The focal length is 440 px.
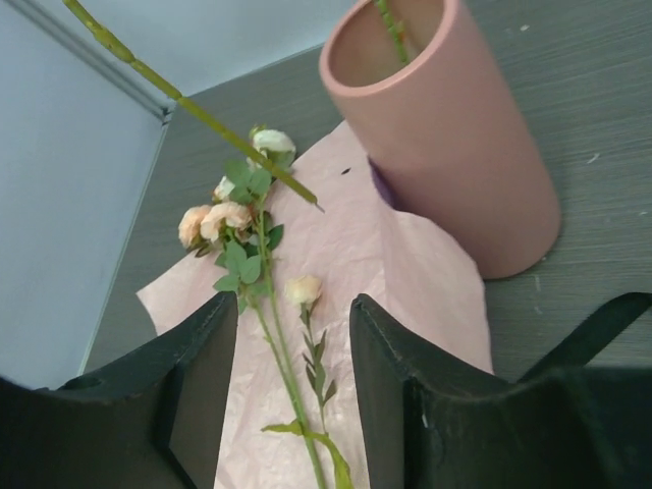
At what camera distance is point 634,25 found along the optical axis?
0.478 meters

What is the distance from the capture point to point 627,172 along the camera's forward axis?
1.385 feet

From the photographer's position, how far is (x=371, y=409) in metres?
0.107

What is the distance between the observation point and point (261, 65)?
2.779 feet

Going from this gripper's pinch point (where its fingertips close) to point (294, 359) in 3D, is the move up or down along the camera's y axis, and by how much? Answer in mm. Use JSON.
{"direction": "down", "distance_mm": 117}

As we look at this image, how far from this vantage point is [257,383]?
53.4cm

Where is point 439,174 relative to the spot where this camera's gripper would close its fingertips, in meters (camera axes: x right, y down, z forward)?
(0.087, -0.066, 0.150)

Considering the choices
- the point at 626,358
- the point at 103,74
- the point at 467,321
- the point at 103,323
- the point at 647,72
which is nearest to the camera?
the point at 467,321

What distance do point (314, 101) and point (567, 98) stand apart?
0.364 m

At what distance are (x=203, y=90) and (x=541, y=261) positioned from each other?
0.763m

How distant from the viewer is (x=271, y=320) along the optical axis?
1.855 ft

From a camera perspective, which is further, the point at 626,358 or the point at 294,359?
the point at 294,359

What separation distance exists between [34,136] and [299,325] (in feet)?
2.122

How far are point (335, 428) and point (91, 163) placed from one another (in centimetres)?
74.4

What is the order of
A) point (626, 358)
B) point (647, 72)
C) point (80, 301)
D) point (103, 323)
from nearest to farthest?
point (626, 358)
point (647, 72)
point (103, 323)
point (80, 301)

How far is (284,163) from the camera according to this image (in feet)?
2.157

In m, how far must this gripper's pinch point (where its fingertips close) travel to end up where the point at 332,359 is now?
0.369

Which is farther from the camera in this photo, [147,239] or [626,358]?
[147,239]

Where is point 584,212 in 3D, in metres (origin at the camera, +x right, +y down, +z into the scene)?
(0.243, -0.030, 0.428)

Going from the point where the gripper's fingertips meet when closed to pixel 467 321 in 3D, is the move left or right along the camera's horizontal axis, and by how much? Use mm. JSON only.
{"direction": "right", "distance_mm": 82}

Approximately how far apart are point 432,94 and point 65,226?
81.6 cm

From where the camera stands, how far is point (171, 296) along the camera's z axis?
696 mm

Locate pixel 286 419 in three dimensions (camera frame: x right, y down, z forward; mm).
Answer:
(-45, 199, 496)

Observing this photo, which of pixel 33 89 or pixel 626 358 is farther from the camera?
pixel 33 89

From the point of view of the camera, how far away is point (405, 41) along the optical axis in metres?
0.296

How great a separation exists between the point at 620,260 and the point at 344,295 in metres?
0.272

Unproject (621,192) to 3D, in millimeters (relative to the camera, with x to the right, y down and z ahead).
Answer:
(271, -48, 419)
